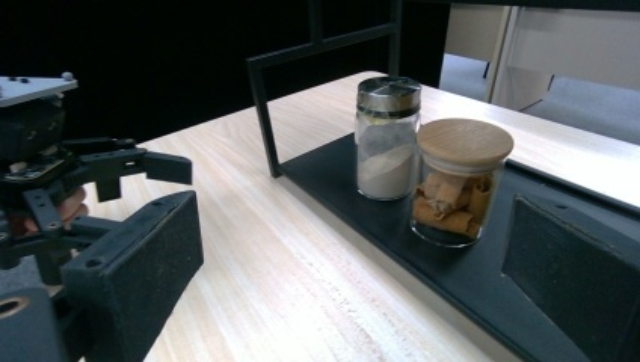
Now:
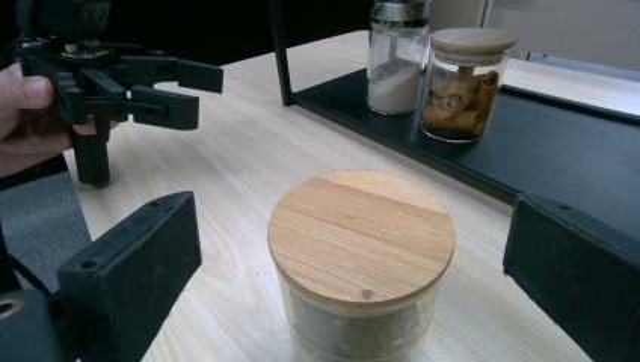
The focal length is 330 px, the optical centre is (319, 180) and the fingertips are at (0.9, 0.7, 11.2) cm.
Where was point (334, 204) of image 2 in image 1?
out of view
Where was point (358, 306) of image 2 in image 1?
out of view
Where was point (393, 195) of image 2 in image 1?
out of view
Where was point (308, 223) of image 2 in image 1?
out of view
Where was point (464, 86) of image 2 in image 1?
[454, 191]
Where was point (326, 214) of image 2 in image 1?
out of view
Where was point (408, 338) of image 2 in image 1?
out of view
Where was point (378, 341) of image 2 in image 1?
out of view
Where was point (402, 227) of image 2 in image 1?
out of view
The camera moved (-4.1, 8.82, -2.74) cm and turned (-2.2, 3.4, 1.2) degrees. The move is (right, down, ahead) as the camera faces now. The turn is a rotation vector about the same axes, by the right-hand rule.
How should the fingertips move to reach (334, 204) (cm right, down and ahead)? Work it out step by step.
Match in image 1: out of view, so can't triangulate
Estimated depth ≈ 15.1 cm
Right of the camera = (x - centre x) · depth / focal length = (334 - 319) · 15.1 / 330 = 0.7 cm
Down from the camera = (y - centre y) · depth / focal length = (204 - 180) · 15.1 / 330 = 1.1 cm
Offset = (right, down, depth) - fingertips = (0.7, 1.1, 15.1) - (0.9, 0.7, 11.2) = (-0.2, 0.4, 3.9) cm
Is that point where the fingertips would close? no
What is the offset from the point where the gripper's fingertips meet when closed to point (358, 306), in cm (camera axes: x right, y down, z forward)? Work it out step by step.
Match in image 1: out of view, so can't triangulate
Estimated depth ≈ 11.2 cm
Right of the camera = (x - centre x) · depth / focal length = (358 - 319) · 11.2 / 330 = 1.3 cm
Down from the camera = (y - centre y) · depth / focal length = (306 - 180) · 11.2 / 330 = 4.3 cm
Offset = (right, down, depth) - fingertips = (1.3, 4.3, 11.2) - (0.9, 0.7, 11.2) = (0.4, 3.6, 0.0) cm
Is that point where the fingertips would close? no
